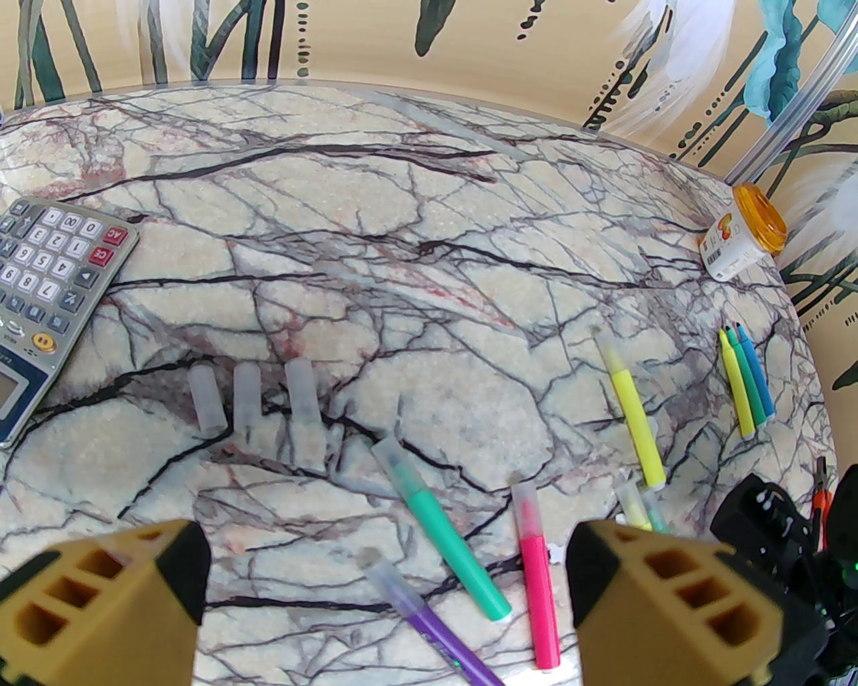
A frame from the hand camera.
The way the calculator at <64, 253> must go, vertically in the frame, to land at the green pen at <391, 455> is down.
The way the yellow pen at <740, 396> must go, vertically in the frame, to land at the calculator at <64, 253> is up.
Relative to the green pen at <391, 455>, the gripper is on the left.
Horizontal move in the image needed to bring the green pen at <391, 455> to the yellow pen at <740, 396>: right.
Which way the calculator at <64, 253> moves to reach the green pen at <391, 455>, left or right in the image: right.
